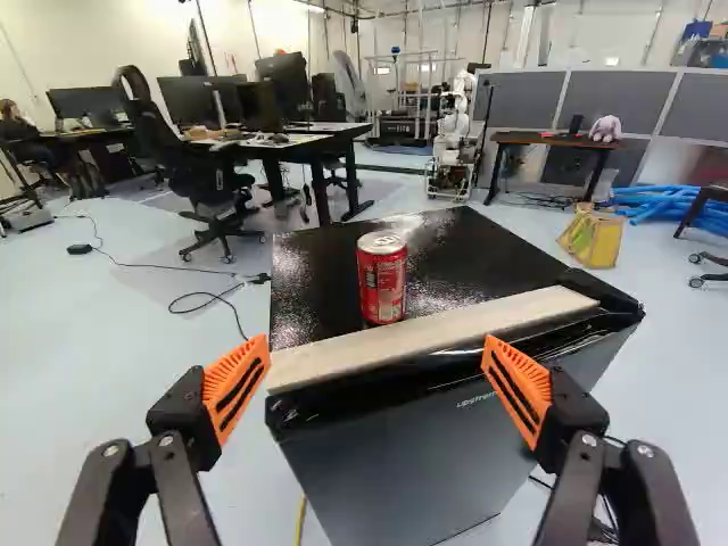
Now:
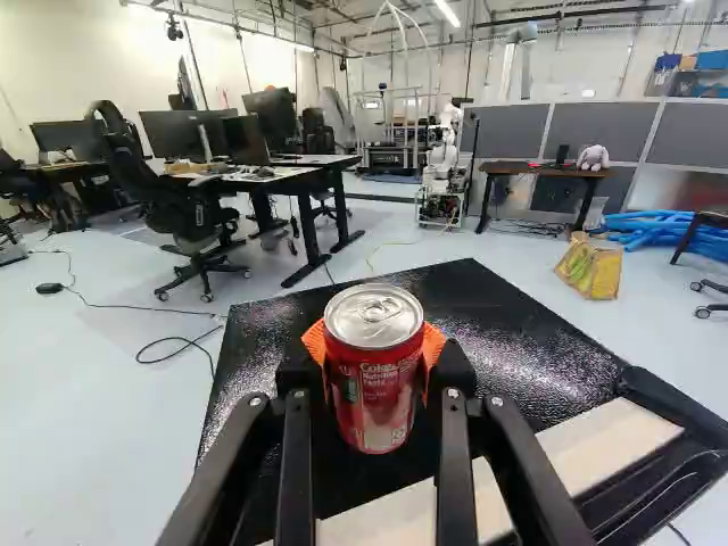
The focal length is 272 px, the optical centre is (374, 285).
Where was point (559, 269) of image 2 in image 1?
[562, 238]
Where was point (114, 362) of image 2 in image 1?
[148, 312]
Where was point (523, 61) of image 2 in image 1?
[542, 26]
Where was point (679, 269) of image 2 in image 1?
[681, 242]
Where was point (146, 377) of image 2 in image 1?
[179, 324]
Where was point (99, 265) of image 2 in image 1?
[123, 229]
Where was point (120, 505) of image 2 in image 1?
hidden
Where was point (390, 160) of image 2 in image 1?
[401, 130]
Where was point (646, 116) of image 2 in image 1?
[663, 87]
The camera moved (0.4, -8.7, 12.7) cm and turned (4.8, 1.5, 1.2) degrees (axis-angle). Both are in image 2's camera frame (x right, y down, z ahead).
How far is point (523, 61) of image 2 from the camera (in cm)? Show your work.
In image 1: (542, 26)
Lens distortion: too large to triangulate
Estimated depth ≈ 260.5 cm
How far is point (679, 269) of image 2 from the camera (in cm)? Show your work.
In image 1: (681, 242)
Lens distortion: too large to triangulate
Estimated depth ≈ 209.7 cm
